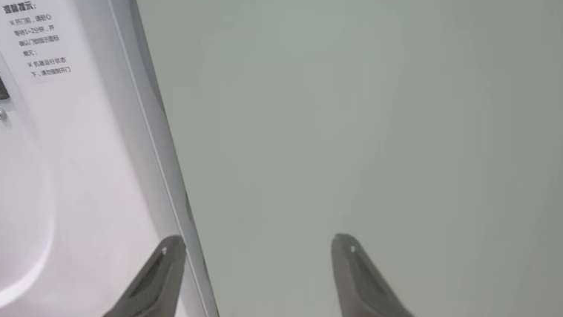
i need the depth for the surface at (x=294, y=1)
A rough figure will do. Approximately 11 inches
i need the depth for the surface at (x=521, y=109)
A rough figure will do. Approximately 12 inches
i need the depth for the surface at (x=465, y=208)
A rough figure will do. Approximately 14 inches
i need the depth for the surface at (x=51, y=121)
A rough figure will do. Approximately 11 inches
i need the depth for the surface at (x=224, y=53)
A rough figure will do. Approximately 11 inches
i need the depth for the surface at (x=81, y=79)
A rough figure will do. Approximately 11 inches
